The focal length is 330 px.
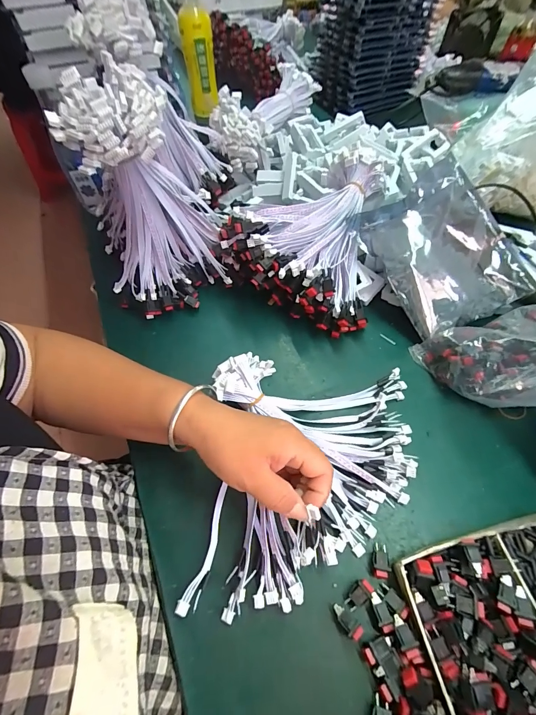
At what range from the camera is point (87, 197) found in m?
0.543

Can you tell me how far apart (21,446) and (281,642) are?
0.800ft

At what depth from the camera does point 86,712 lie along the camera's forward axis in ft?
0.506

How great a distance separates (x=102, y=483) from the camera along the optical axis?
245mm

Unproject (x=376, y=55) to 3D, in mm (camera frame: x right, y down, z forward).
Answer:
(219, -608, 659)

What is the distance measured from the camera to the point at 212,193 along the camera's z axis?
47.7 cm

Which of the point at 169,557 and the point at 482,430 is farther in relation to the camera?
the point at 482,430

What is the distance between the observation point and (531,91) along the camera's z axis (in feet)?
1.499

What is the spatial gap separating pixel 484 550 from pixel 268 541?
18.3 centimetres

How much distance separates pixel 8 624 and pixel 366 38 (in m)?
0.927

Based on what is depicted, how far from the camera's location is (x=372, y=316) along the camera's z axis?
442 mm

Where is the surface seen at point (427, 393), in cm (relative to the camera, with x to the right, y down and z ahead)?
(18.4, 4.1, 37.7)

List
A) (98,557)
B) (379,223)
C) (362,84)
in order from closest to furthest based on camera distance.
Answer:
(98,557)
(379,223)
(362,84)

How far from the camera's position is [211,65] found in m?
0.738

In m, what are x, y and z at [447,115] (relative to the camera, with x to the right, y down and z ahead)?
(0.313, -0.421, 0.569)

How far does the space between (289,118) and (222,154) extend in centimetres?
16.2

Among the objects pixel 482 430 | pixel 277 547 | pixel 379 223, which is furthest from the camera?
pixel 379 223

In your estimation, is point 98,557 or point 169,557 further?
point 169,557

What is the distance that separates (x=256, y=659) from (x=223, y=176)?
579 mm

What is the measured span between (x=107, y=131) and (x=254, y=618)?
43.7 cm

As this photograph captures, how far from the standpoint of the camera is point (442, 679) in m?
0.231

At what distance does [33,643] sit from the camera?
0.154m
